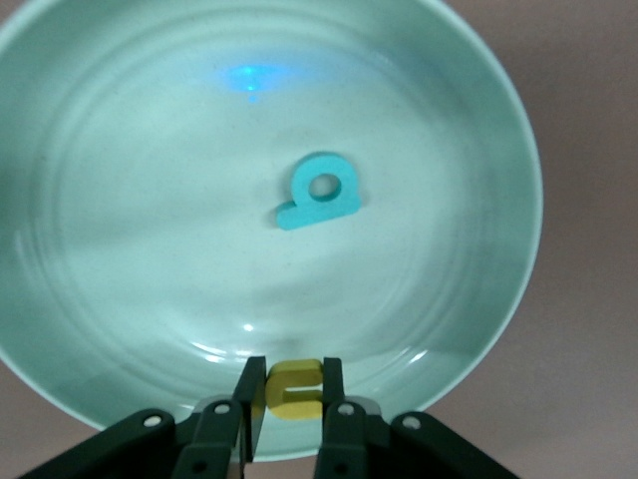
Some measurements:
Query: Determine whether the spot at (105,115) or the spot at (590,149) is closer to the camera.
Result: the spot at (105,115)
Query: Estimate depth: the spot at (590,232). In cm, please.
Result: ~17.6 centimeters
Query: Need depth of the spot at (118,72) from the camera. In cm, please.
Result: ~11.6 centimeters
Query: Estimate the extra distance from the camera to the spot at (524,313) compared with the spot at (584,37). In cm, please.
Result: ~5.8 centimeters
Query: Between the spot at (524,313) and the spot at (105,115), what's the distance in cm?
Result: ~20.2 centimeters
